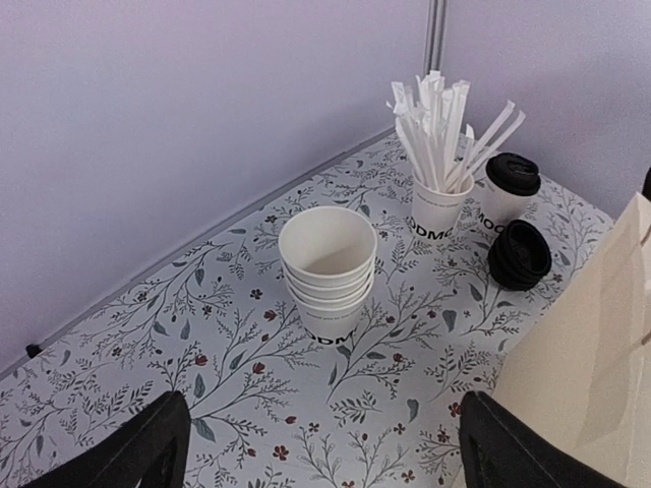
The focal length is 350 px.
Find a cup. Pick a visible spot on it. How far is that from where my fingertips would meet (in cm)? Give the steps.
Where the fingertips would meet: pixel (323, 414), depth ≈ 9.4 cm
Cup: pixel (434, 208), depth ≈ 45.0 cm
Forward = object depth - fingertip depth = 45.0 - 9.4 = 35.6 cm
Right of the fingertips ≈ 15.1 cm
Down from the fingertips ≈ -9.3 cm
Distance = √(forward² + right² + down²) = √(35.6² + 15.1² + (-9.3)²) = 39.8 cm
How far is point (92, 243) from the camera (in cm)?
41.6
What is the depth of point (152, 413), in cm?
7.6
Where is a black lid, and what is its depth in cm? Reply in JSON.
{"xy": [512, 172], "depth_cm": 43.8}
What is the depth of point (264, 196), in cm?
61.2
